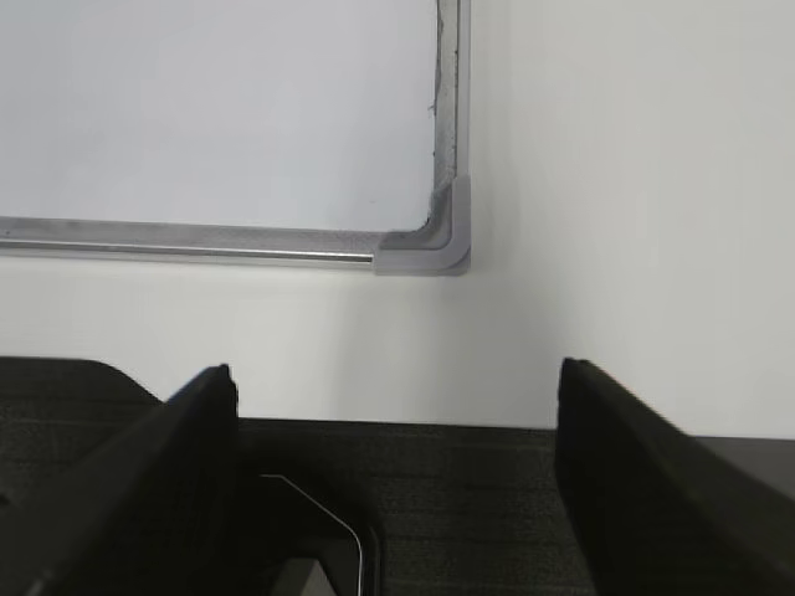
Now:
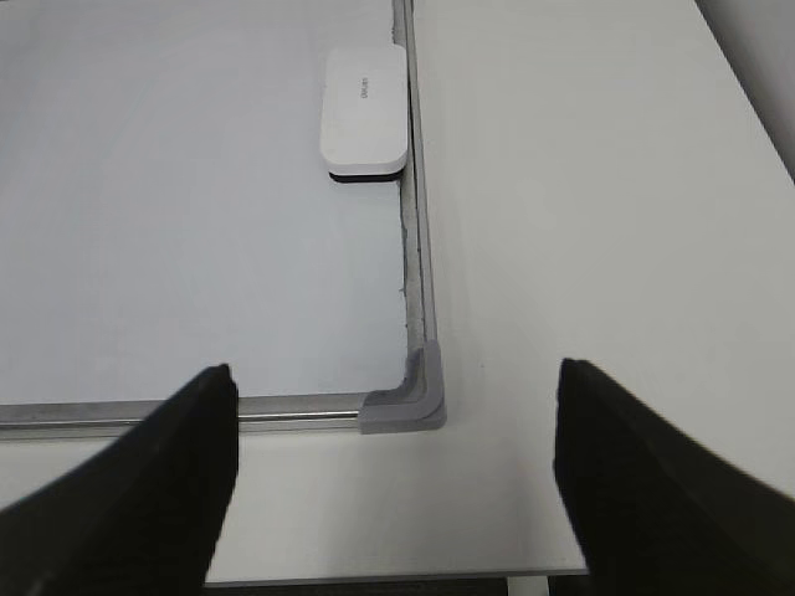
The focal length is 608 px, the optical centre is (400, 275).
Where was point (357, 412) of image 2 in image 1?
[371, 256]
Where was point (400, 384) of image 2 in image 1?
[422, 225]
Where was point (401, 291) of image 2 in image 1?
[431, 108]
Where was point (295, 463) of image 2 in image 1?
[302, 303]
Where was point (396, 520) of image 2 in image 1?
[410, 370]
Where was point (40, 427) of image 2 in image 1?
[17, 245]
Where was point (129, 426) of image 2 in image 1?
[117, 252]
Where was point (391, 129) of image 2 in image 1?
out of view
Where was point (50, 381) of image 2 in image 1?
[22, 191]
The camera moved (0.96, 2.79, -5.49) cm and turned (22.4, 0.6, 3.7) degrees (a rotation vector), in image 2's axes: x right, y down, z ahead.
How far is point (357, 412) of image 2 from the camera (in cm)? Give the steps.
In image 1: (371, 256)
Lens distortion: small
Without the rotation = (371, 256) rotated by (-22.4, -0.6, -3.7) degrees = (369, 506)
Shift in y = 506 − 412 = 94 px
Pixels from centre = 506 − 275 = 231 px
Depth = (focal length × move down − pixels from centre × move ahead) ÷ shift = (608 × 2.79 − 231 × (-5.49)) ÷ 94 = (1696.32 − (-1268.19)) ÷ 94 = 2964.51 ÷ 94 = 31.5 cm
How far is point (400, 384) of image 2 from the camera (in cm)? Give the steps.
In image 1: (422, 225)
Lens distortion: small
Without the rotation = (422, 225) rotated by (-22.4, -0.6, -3.7) degrees = (421, 468)
Shift in y = 468 − 384 = 84 px
Pixels from centre = 468 − 275 = 193 px
Depth = (focal length × move down − pixels from centre × move ahead) ÷ shift = (608 × 2.79 − 193 × (-5.49)) ÷ 84 = (1696.32 − (-1059.57)) ÷ 84 = 2755.89 ÷ 84 = 32.8 cm
